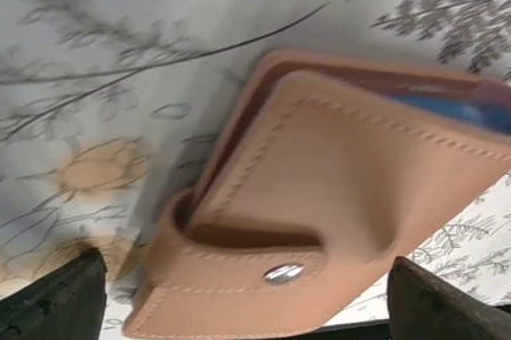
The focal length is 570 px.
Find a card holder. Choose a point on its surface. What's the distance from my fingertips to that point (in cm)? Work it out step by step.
Where the fingertips would meet: pixel (241, 265), depth ≈ 14.9 cm
Card holder: pixel (342, 173), depth ≈ 12.0 cm
Forward = object depth − fingertip depth = 12.0 − 14.9 = -2.9 cm
Right of the fingertips ≈ 2.2 cm
Down from the fingertips ≈ -2.3 cm
Straight-line distance = √(forward² + right² + down²) = √((-2.9)² + 2.2² + (-2.3)²) = 4.3 cm
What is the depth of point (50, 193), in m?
0.121
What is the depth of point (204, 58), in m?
0.103
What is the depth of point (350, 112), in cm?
10.4
